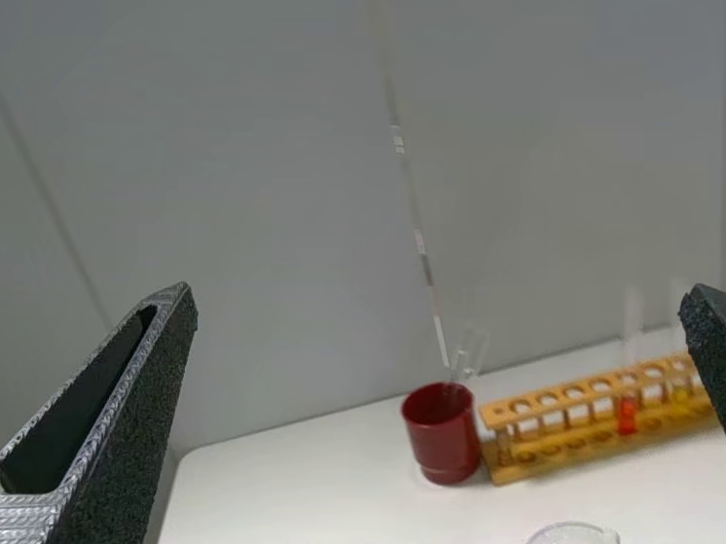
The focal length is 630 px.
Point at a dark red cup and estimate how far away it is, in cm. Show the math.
Position in the image: (441, 457)
Edge pixels: (434, 384), (448, 483)
Size in the image = sqrt((448 - 434)**2 + (483 - 384)**2) = 100 px
Actual size ~ 11.1 cm
Depth = focal length * actual size / size in the image = 630 * 11.1 / 100 = 69.9 cm
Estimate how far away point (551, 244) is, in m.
0.796
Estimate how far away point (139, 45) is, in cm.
63.9
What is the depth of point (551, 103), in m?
0.711
